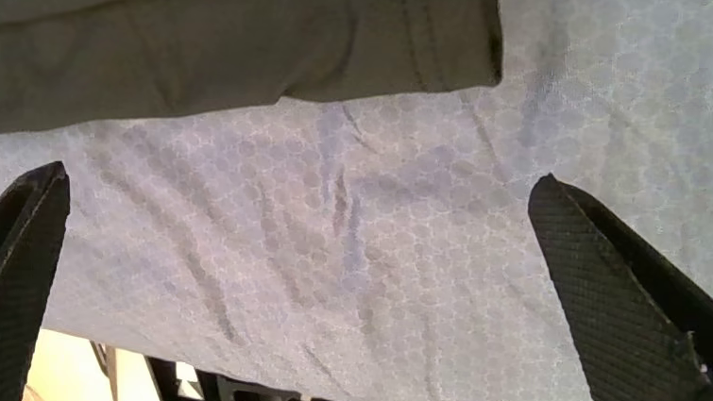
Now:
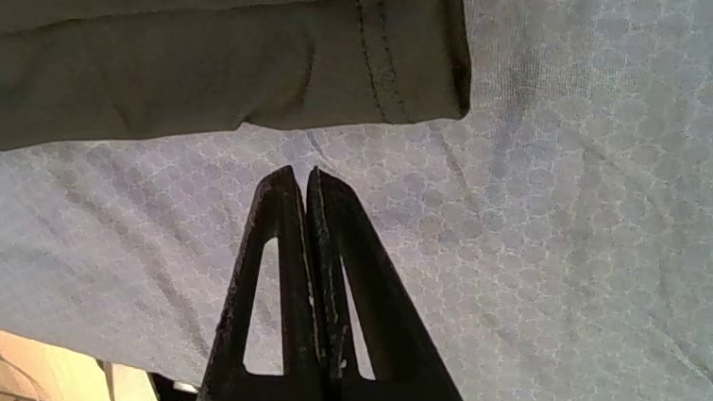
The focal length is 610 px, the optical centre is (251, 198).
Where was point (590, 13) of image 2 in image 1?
out of view
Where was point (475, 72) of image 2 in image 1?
[506, 45]
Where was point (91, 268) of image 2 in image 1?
[119, 250]
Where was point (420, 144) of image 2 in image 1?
[452, 116]
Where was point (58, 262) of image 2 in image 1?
[86, 245]
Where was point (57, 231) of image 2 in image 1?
[87, 213]
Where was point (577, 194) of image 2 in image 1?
[602, 162]
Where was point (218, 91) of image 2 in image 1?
[260, 65]
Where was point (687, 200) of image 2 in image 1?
[708, 165]
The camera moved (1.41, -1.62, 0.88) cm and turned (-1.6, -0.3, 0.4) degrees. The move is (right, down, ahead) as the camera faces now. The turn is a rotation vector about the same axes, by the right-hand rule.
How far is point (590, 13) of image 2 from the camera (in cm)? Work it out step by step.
In image 1: out of view, so can't triangulate
Depth ≈ 15.3 cm
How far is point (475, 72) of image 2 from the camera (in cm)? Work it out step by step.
In image 1: (506, 45)
Lens distortion: small
With the camera's turn undone = (506, 45) rotated by (1.6, 0.3, -0.4) degrees = (511, 25)
Parallax in y = 25 - 72 = -47 px
Pixels from centre = 25 - 198 = -173 px
Depth = (focal length · move down - pixels from centre · move ahead) / parallax = (610 · (-1.62) - (-173) · 0.88) / (-47) = (-988.2 - (-152.24)) / (-47) = -835.96 / (-47) = 17.8 cm
